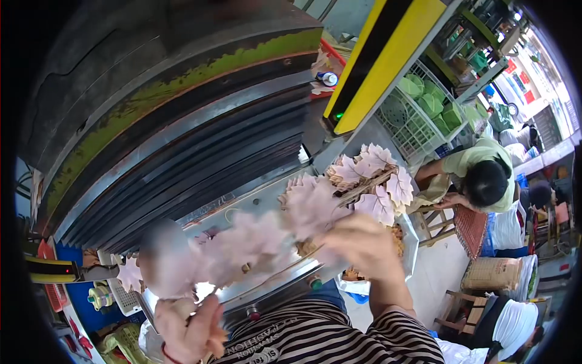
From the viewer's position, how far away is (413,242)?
73.0 cm

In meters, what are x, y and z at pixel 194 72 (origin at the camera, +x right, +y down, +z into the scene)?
(-0.084, -0.090, 0.109)

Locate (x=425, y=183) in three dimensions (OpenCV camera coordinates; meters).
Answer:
(0.669, -0.015, 0.850)

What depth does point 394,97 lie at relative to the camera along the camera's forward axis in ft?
1.93

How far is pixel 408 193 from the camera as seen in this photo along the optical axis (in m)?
0.38

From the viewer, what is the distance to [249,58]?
0.417ft

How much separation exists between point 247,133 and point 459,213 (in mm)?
958

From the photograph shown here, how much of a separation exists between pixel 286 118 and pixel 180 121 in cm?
13.8

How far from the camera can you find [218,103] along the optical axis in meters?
0.16

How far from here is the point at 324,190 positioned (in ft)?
0.85

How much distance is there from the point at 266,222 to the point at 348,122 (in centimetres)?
15.9

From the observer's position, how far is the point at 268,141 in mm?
265

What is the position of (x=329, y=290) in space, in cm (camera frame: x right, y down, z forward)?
(7.5, 27.5, 43.4)

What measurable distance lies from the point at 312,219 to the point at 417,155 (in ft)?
2.09

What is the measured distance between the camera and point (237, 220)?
0.760 feet

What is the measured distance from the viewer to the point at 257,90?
0.17 meters
